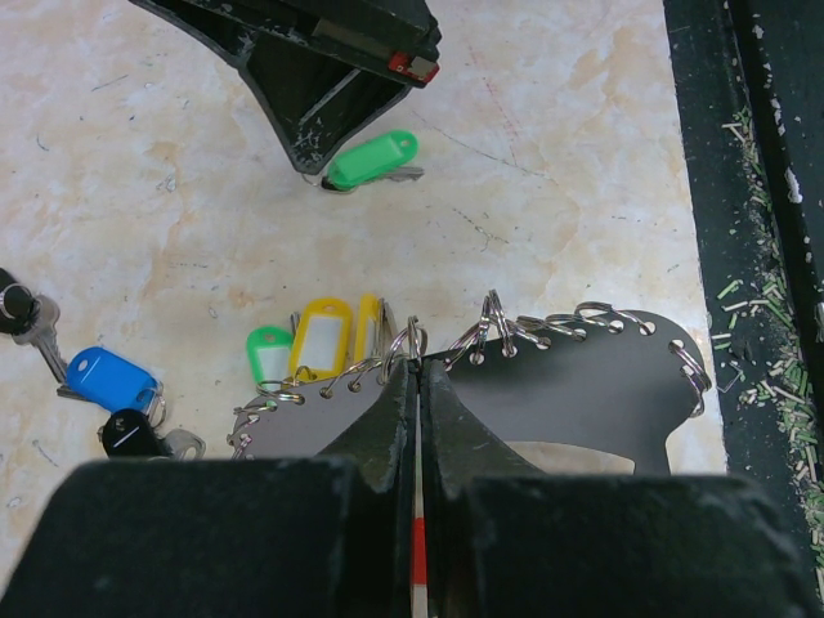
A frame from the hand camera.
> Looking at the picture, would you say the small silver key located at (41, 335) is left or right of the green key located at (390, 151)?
left
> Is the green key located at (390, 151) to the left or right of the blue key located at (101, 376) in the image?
right
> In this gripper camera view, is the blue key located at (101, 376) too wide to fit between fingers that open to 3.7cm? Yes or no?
no
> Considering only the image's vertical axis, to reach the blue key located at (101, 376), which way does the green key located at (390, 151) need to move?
down
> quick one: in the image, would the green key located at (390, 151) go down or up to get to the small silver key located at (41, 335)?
down
